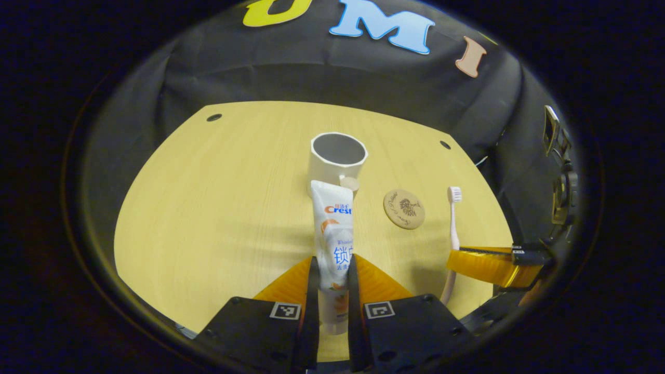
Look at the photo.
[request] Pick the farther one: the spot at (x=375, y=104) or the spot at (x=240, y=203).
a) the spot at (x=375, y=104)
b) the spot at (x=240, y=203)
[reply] a)
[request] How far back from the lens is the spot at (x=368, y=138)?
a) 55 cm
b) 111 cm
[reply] a)
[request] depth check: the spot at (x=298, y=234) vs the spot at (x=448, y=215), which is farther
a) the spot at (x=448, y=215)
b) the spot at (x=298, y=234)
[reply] a)
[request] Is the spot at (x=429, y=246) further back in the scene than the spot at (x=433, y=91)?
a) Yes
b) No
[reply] b)
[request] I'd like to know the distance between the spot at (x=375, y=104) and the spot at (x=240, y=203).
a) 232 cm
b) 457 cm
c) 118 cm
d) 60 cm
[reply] d)
